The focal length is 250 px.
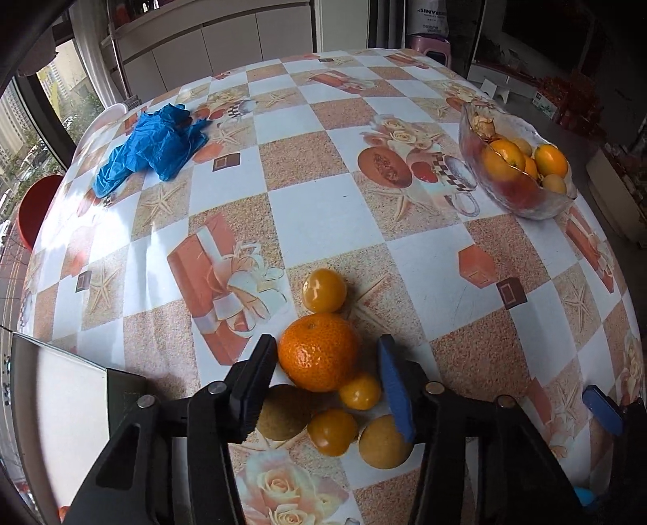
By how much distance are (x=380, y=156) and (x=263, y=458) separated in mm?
227

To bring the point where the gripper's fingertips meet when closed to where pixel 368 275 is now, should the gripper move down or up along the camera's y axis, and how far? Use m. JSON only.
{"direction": "up", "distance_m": 0.035}

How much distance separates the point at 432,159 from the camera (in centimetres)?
18.8

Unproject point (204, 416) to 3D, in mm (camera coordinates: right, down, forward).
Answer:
(-36, 42, 59)

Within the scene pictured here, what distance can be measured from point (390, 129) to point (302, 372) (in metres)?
0.225

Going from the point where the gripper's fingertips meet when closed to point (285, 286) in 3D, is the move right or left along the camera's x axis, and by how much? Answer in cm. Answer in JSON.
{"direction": "left", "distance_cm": 2.3}

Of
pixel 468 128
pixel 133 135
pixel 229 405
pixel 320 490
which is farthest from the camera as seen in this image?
pixel 133 135

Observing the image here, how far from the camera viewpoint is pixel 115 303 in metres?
0.138

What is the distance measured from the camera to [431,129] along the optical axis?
21.0cm

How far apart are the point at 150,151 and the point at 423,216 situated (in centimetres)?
24.5

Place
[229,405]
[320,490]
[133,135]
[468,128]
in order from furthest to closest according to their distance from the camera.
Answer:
[133,135] > [468,128] > [320,490] > [229,405]

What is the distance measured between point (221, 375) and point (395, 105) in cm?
30.8

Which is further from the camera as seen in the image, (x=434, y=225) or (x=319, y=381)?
(x=434, y=225)

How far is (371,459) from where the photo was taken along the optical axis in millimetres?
86

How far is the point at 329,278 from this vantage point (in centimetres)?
12.1

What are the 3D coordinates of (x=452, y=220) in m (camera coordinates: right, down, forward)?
(0.090, -0.040, 0.159)

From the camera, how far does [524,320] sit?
0.417ft

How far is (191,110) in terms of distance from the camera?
252 mm

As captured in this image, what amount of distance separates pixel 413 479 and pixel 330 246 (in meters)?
0.145

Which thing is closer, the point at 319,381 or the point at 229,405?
the point at 229,405

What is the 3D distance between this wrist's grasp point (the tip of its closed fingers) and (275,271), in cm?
5.0

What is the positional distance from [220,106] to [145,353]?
295 millimetres

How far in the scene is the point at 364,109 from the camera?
224 millimetres

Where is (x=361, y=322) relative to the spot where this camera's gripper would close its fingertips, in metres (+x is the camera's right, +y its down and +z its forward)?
(0.019, -0.010, 0.001)

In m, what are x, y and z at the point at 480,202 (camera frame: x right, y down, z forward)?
(0.125, -0.060, 0.168)

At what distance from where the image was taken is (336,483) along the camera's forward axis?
0.313 ft

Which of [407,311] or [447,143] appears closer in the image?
[407,311]
